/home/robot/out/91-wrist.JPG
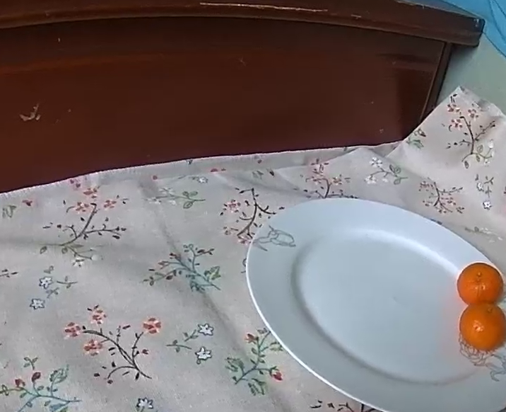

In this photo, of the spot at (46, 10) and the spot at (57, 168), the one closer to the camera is the spot at (46, 10).
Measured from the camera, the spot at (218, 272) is 0.339 m away.
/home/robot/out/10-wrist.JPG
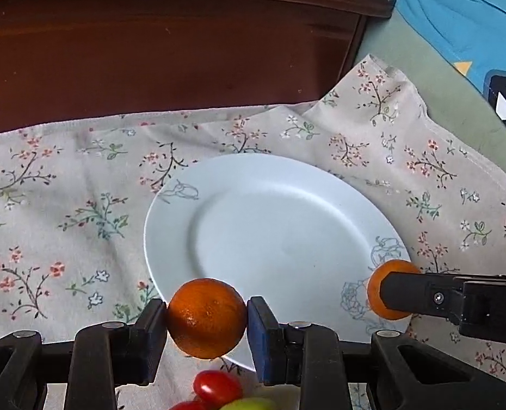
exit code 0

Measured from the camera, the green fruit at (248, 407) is 0.186 m away.
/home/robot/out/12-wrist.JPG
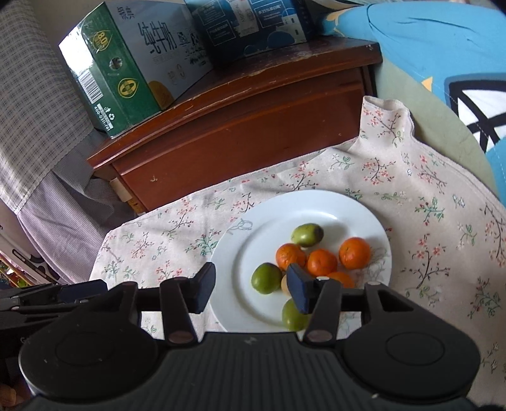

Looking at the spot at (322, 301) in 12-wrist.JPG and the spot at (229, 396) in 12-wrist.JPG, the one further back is the spot at (322, 301) in 12-wrist.JPG.
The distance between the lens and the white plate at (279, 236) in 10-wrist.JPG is 0.308 m.
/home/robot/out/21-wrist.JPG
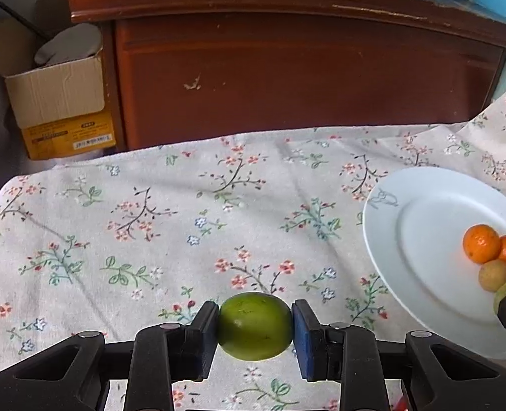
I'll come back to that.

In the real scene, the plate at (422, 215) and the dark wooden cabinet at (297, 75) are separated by 0.169 m, point to point.
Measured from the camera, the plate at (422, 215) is 0.305 m away.
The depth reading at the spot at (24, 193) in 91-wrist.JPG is 0.366 m.
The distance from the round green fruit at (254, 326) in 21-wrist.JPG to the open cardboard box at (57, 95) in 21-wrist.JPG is 0.388 m.
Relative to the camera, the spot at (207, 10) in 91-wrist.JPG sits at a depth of 0.343 m.
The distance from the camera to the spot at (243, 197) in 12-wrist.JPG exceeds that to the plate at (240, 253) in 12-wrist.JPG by 0.064 m.
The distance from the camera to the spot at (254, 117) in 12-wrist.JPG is 0.315 m.
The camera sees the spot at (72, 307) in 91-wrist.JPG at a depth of 0.294 m.
